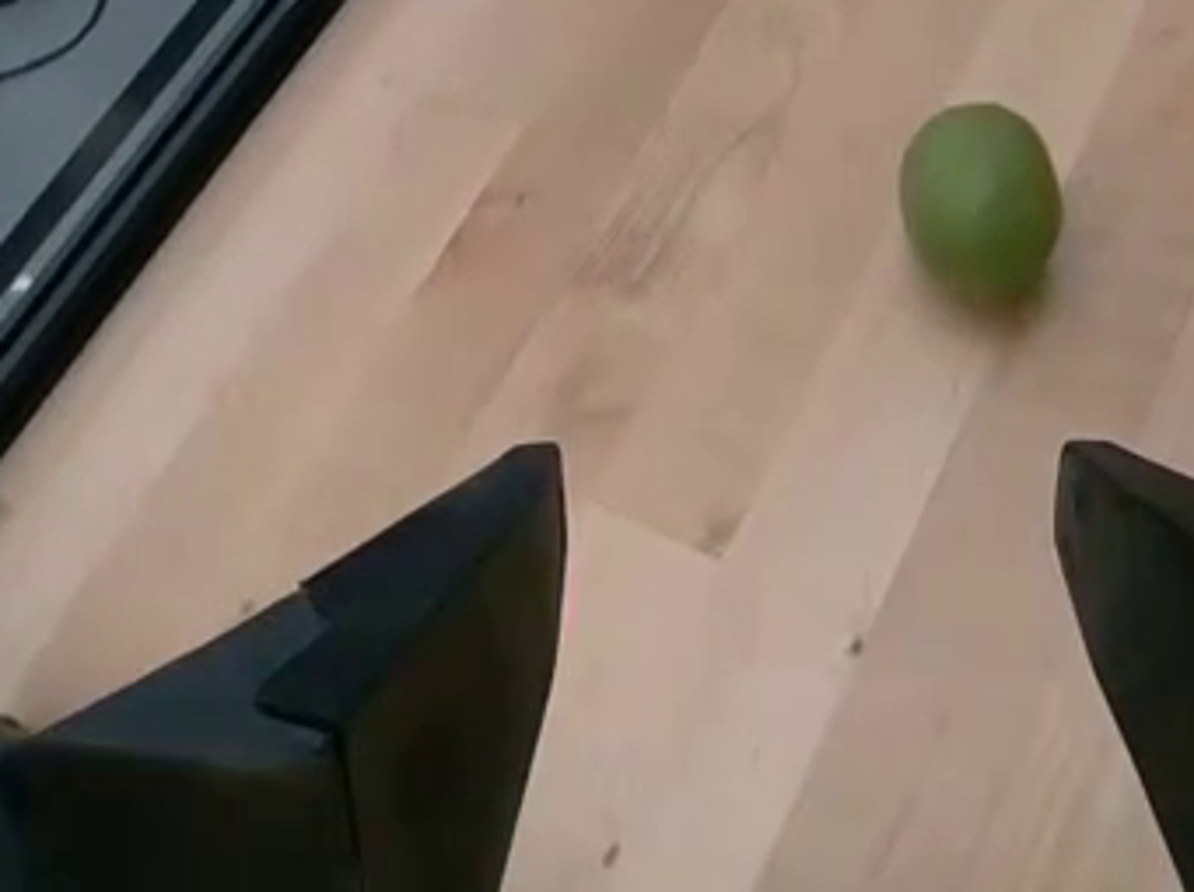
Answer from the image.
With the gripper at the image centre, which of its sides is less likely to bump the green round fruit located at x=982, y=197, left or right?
left
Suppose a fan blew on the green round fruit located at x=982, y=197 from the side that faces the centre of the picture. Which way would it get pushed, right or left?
right
